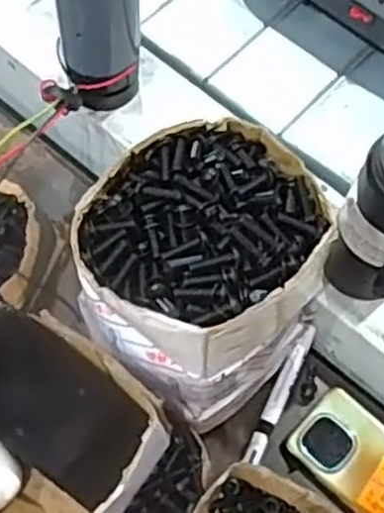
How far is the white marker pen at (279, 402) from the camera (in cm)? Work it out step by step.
Edge pixels: (310, 324), (250, 463)
Actual size across the view ≈ 13.8 cm
Size in the image = √((310 - 250)² + (463 - 324)²) = 151 px
Focal length ≈ 760 px
Distance from the camera = focal length · actual size / size in the image = 760 · 13.8 / 151 = 69.5 cm
